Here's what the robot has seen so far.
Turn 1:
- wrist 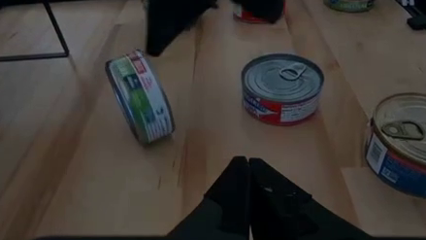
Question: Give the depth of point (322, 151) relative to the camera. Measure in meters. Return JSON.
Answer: {"value_m": 0.290}

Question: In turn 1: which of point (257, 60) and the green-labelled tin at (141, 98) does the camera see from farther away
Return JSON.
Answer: {"value": "point (257, 60)"}

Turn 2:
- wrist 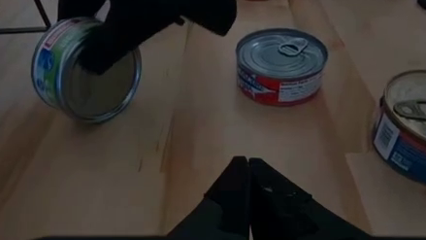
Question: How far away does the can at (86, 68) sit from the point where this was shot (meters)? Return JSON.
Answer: {"value_m": 0.238}

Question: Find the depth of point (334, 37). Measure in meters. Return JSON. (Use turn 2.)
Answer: {"value_m": 0.369}

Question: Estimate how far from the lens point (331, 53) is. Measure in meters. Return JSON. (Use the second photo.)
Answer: {"value_m": 0.345}

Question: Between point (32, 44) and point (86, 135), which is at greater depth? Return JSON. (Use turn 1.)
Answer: {"value": "point (32, 44)"}

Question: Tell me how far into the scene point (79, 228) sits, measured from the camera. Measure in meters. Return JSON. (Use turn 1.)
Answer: {"value_m": 0.251}

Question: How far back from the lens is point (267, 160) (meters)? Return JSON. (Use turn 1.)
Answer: {"value_m": 0.287}

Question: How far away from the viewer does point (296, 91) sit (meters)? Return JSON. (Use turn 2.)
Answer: {"value_m": 0.275}

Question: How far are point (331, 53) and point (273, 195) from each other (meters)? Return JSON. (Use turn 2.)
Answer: {"value_m": 0.308}

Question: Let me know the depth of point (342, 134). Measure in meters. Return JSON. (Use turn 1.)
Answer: {"value_m": 0.303}

